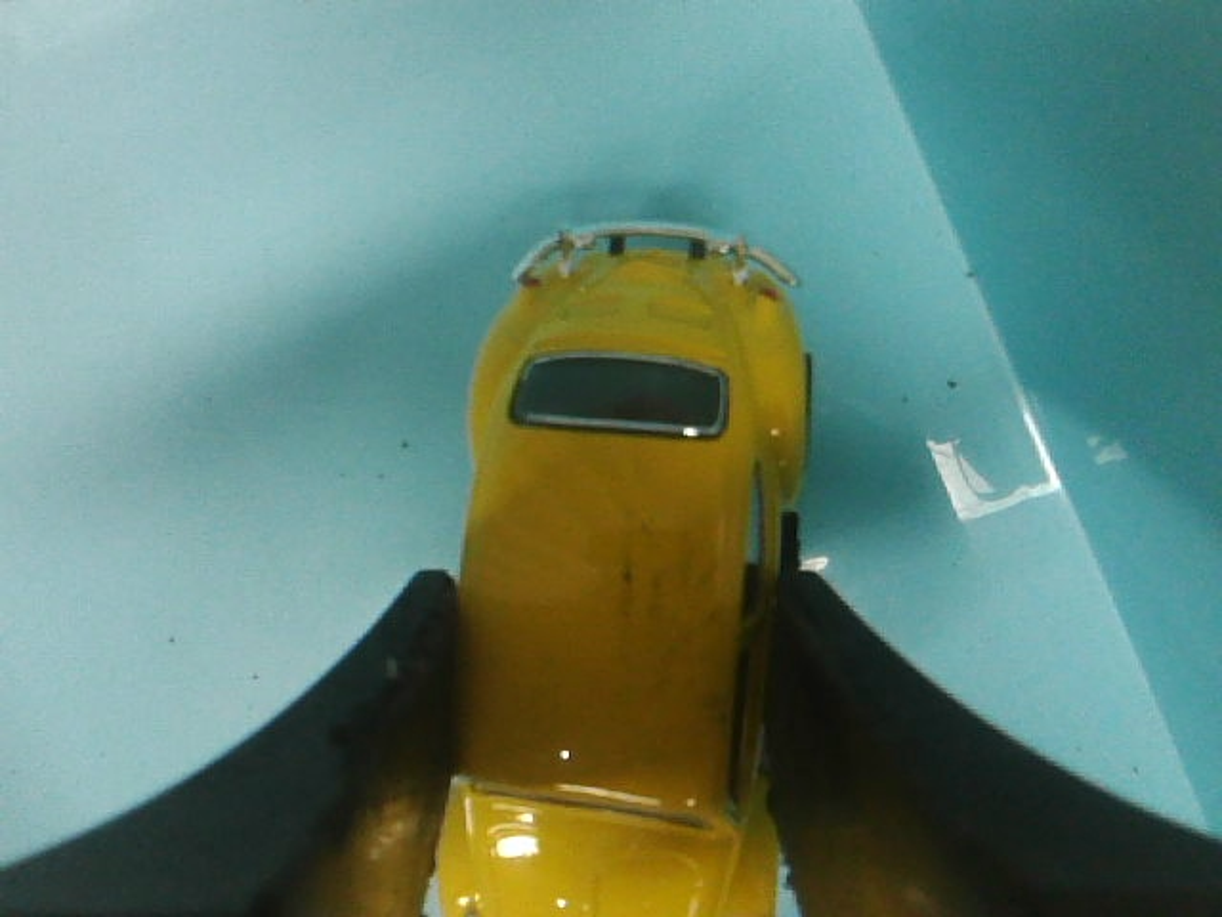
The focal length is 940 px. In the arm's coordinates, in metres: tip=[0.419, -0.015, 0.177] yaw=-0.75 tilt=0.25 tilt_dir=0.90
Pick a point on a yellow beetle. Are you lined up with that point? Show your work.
Yellow beetle: pixel (621, 575)
Where the gripper would land: (609, 688)
Error right in the picture ≈ 0.001 m
Error up in the picture ≈ 0.018 m
Picture right, in the arm's axes = (cos(yaw), sin(yaw)) = (cos(-0.75), sin(-0.75)) = (0.732, -0.682)
Picture up, in the arm's axes = (-sin(yaw), cos(yaw)) = (0.682, 0.732)
Move = error right × picture right + error up × picture up = 0.001 × (0.732, -0.682) + 0.018 × (0.682, 0.732) = (0.013, 0.012) m
Goal = tip + move = (0.419, -0.015) + (0.013, 0.012) = (0.432, -0.003) m
Length of the move = √(0.013² + 0.012²) = 0.018 m
Lined up (within 0.02 m)? 0.018 < 0.02, so yes
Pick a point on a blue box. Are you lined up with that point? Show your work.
Blue box: pixel (231, 287)
Where the gripper would land: (609, 688)
Error right in the picture ≈ -0.069 m
Error up in the picture ≈ 0.048 m
Picture right, in the arm's axes = (cos(yaw), sin(yaw)) = (cos(-0.75), sin(-0.75)) = (0.732, -0.682)
Picture up, in the arm's axes = (-sin(yaw), cos(yaw)) = (0.682, 0.732)
Move = error right × picture right + error up × picture up = -0.069 × (0.732, -0.682) + 0.048 × (0.682, 0.732) = (-0.018, 0.082) m
Goal = tip + move = (0.419, -0.015) + (-0.018, 0.082) = (0.401, 0.067) m
Length of the move = √((-0.018)² + 0.082²) = 0.084 m
Lined up (within 0.02 m)? 0.084 ≥ 0.02, so no
